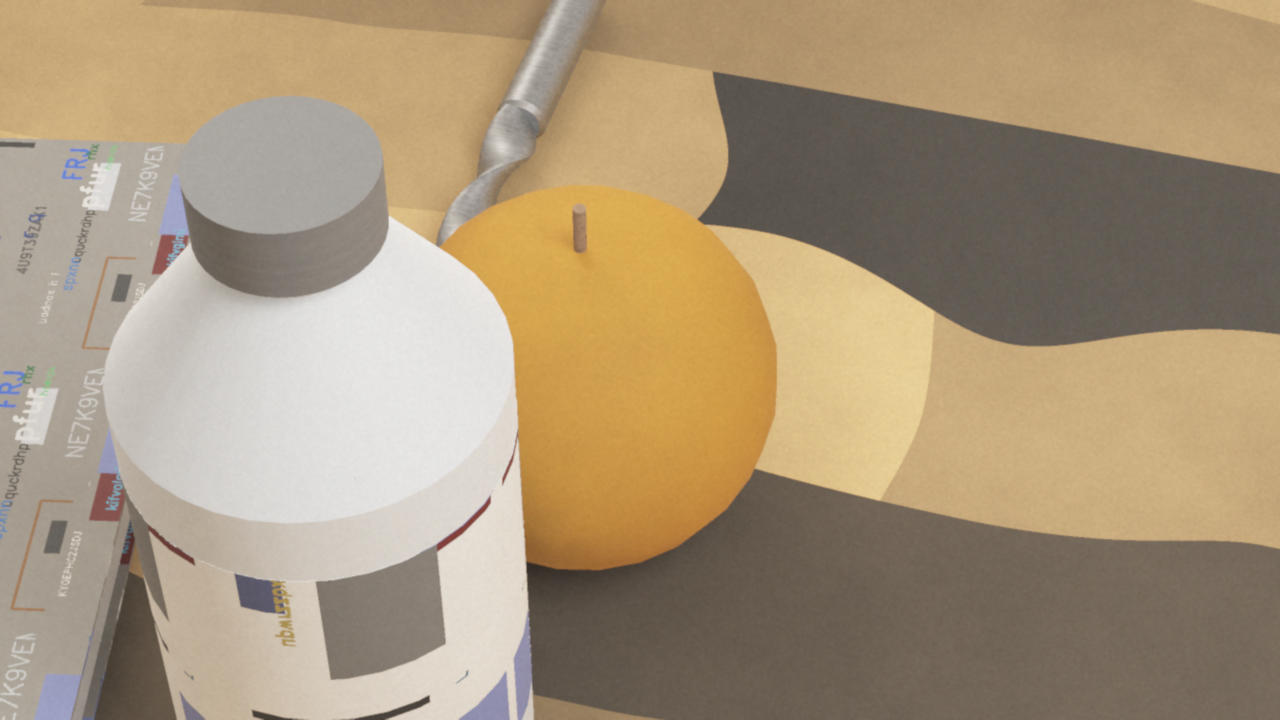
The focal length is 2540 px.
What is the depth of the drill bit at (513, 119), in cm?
59.8
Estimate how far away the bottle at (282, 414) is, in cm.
39.8
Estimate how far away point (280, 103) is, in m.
0.383
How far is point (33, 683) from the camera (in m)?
0.467
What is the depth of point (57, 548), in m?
0.489
